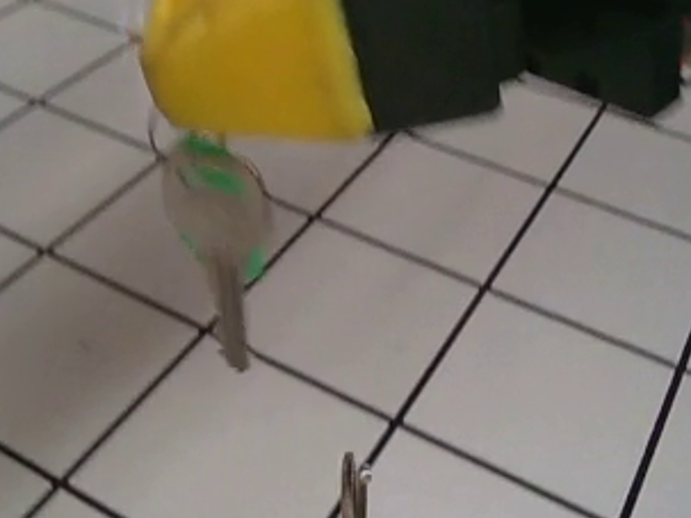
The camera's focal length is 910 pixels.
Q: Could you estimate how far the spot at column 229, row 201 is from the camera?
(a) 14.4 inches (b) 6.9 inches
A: b
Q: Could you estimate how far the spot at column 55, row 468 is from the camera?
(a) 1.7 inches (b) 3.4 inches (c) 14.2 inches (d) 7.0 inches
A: c
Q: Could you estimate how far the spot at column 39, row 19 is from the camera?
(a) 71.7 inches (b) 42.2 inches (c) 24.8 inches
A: c
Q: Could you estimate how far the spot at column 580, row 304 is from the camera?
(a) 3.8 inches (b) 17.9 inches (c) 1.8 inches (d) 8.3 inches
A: b
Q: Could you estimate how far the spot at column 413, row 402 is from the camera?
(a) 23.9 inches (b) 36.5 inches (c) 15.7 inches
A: c
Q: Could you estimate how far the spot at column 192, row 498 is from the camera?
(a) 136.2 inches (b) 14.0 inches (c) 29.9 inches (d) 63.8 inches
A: b
